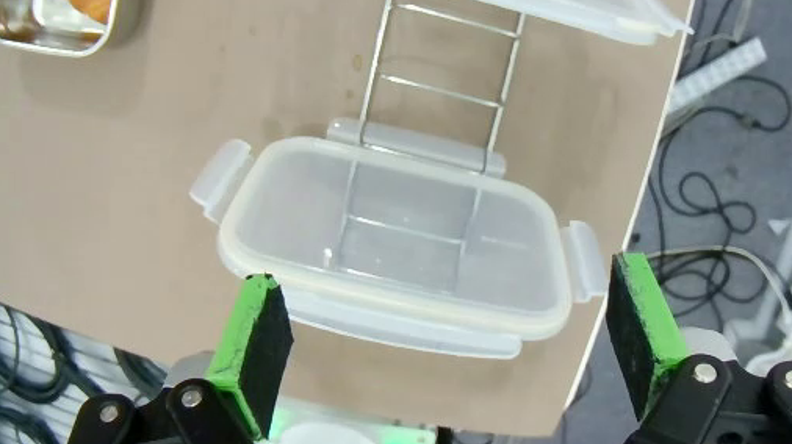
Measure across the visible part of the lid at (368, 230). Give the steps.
Actual size ~ 18.4 cm
Opposite edges: (234, 200), (566, 276)
Size in the image = sqrt((566 - 234)**2 + (276 - 200)**2) = 341 px
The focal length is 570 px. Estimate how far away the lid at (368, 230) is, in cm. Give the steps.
Distance = focal length * actual size / size in the image = 570 * 18.4 / 341 = 30.8 cm
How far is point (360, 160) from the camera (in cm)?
36.6
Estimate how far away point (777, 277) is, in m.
1.424
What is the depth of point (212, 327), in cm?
42.3
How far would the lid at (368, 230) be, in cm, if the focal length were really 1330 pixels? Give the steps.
Distance = focal length * actual size / size in the image = 1330 * 18.4 / 341 = 71.8 cm
